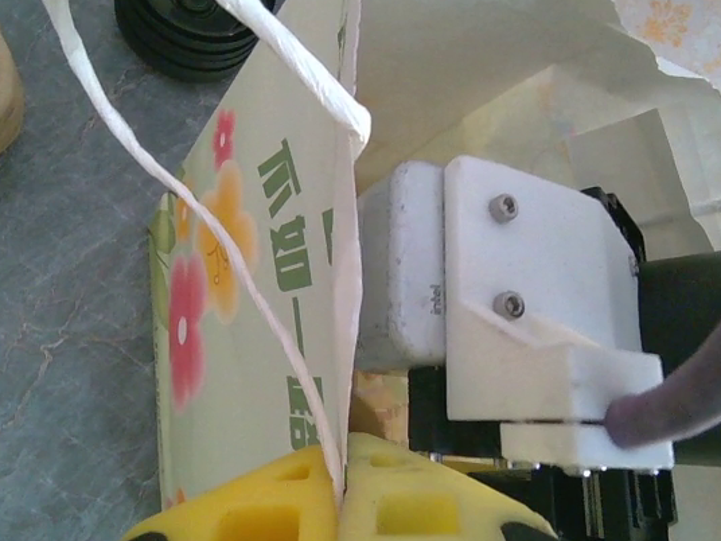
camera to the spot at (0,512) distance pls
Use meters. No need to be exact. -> 0.25 meters
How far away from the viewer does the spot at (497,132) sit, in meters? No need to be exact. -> 0.21 meters
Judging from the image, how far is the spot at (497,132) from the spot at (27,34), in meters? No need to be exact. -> 0.29 meters
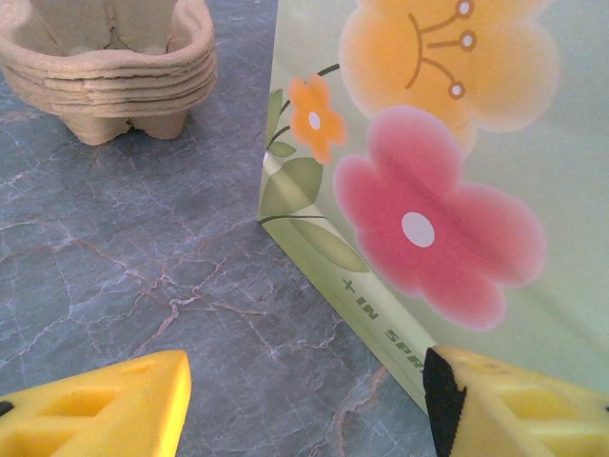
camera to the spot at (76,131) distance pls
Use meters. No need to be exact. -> 0.22 meters
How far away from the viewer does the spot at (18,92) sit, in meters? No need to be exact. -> 0.18 meters
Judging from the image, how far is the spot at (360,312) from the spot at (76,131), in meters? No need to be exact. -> 0.19 meters
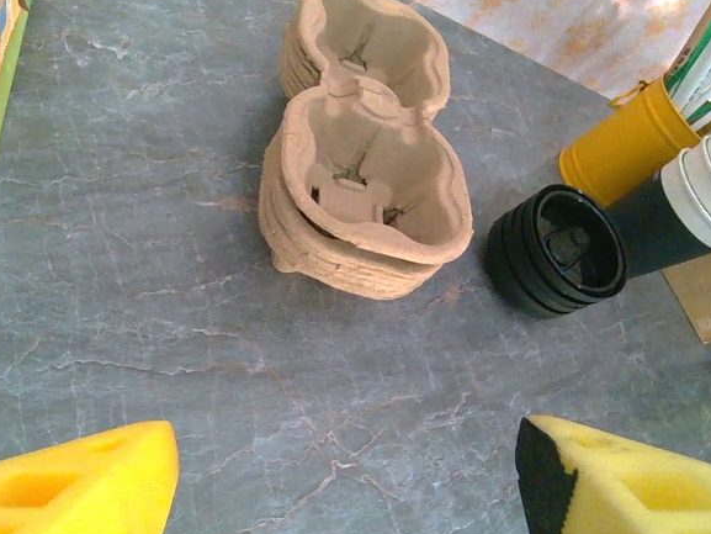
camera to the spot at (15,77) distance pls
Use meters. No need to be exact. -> 0.26 meters
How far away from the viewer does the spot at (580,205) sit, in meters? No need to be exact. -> 0.37 meters
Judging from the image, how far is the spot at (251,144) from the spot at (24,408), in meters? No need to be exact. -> 0.20 meters
